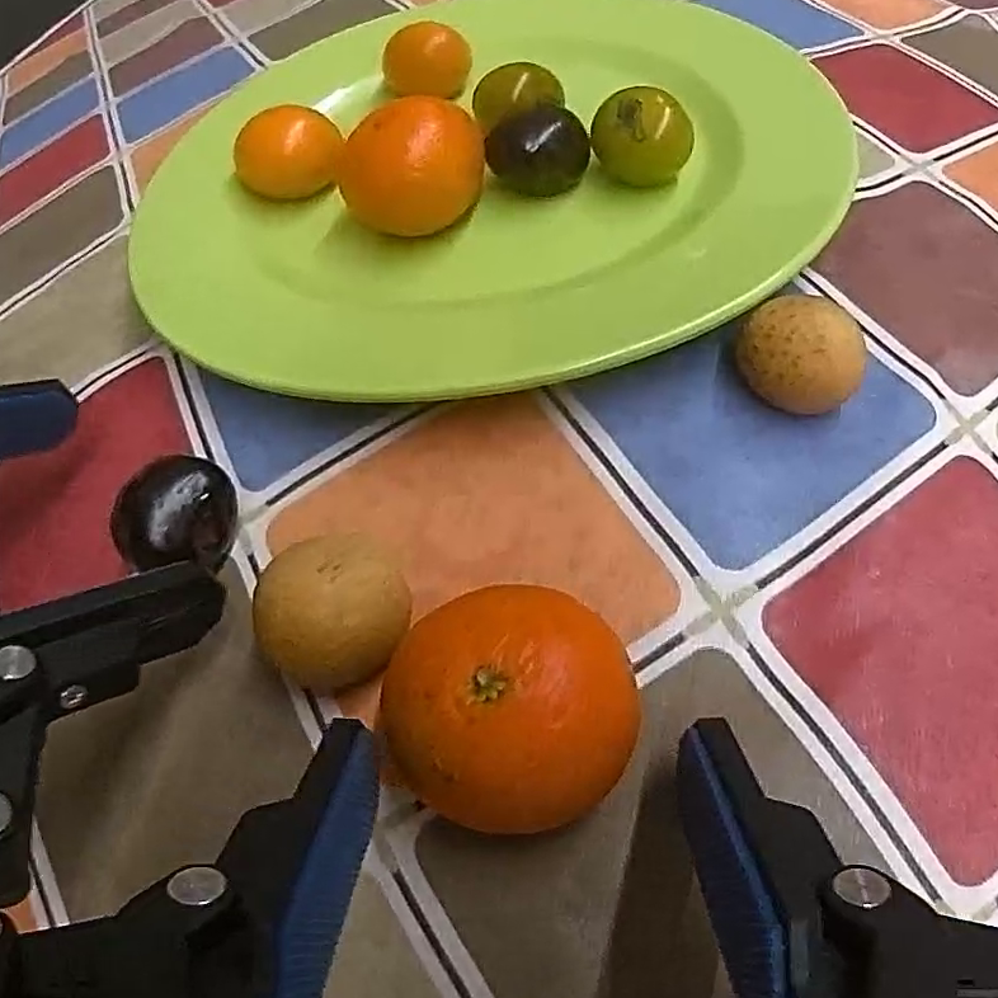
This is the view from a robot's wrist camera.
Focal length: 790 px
Q1. An instruction says 'move ___ from the large orange at pixel (512, 707) to reach the tan round fruit at pixel (335, 593)' in the camera's view. Which word would make it wrong, left or right?
A1. Right.

Q2. Starting at the middle of the photo, does the path to the green plate at pixel (278, 295) head away from or towards the left border?
A2. Towards.

Q3. If the arm on the image's right takes whichever of the two is further right, which does it take, the large orange at pixel (512, 707) or the tan round fruit at pixel (335, 593)?
A3. The large orange.

